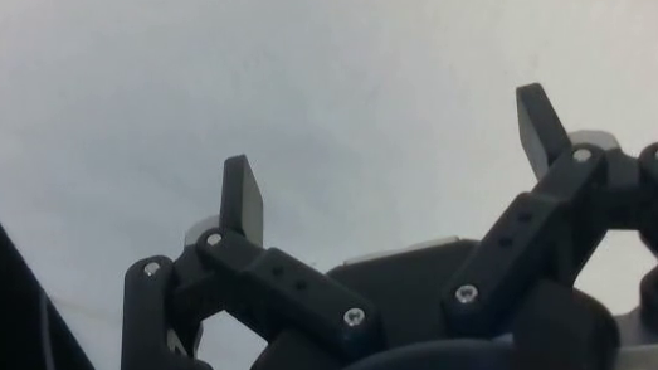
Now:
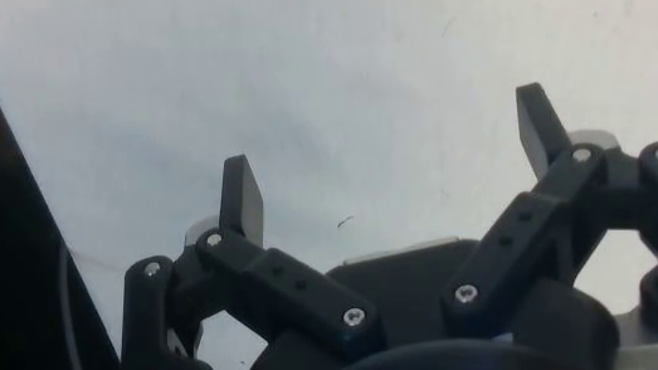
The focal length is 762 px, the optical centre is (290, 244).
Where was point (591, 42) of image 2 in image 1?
[508, 93]
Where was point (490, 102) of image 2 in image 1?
[424, 153]
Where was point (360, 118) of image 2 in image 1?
[307, 175]
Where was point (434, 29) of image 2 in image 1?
[362, 93]
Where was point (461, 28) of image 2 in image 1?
[386, 90]
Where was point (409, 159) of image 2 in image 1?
[359, 208]
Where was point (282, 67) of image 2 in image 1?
[229, 136]
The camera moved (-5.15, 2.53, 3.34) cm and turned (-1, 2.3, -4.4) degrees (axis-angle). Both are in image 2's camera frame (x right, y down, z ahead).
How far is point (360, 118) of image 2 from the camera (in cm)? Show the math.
In image 1: (307, 175)
Lens distortion: small
With the camera's turn undone = (307, 175) rotated by (1, -2.3, 4.4) degrees = (282, 162)
Shift in x = 282 - 360 = -78 px
Pixels from centre = 282 - 290 = -8 px
Depth = (focal length · move right - pixels from centre · move ahead) / shift = (762 · (-5.15) - (-8) · 3.34) / (-78) = (-3924.3 - (-26.72)) / (-78) = -3897.58 / (-78) = 50.0 cm
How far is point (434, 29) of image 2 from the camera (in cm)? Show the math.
In image 1: (362, 93)
Lens distortion: small
With the camera's turn undone = (362, 93) rotated by (1, -2.3, 4.4) degrees = (343, 84)
Shift in x = 343 - 434 = -91 px
Pixels from centre = 343 - 290 = 53 px
Depth = (focal length · move right - pixels from centre · move ahead) / shift = (762 · (-5.15) - 53 · 3.34) / (-91) = (-3924.3 - 177.02) / (-91) = -4101.32 / (-91) = 45.1 cm
